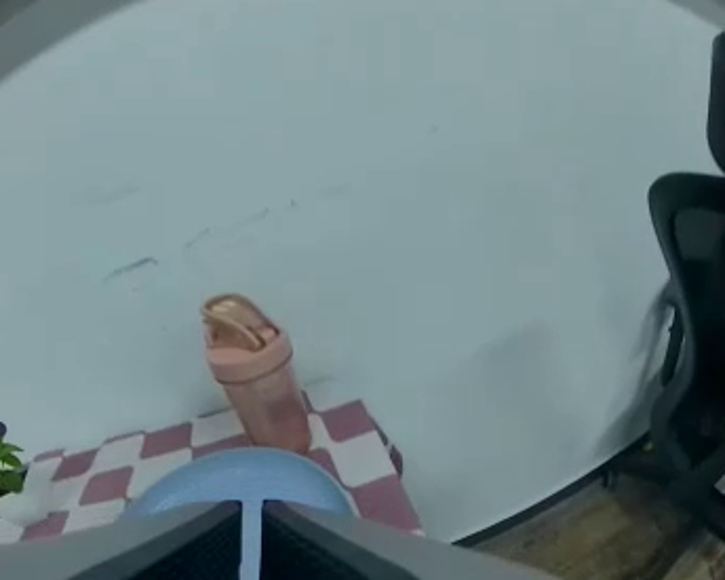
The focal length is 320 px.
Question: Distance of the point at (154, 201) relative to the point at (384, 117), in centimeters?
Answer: 31.4 cm.

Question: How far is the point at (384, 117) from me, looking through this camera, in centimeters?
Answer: 41.2 cm.

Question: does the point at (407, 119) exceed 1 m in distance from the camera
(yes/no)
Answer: No.

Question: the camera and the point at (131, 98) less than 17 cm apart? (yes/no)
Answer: No.

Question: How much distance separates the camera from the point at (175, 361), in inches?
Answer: 15.2 in.

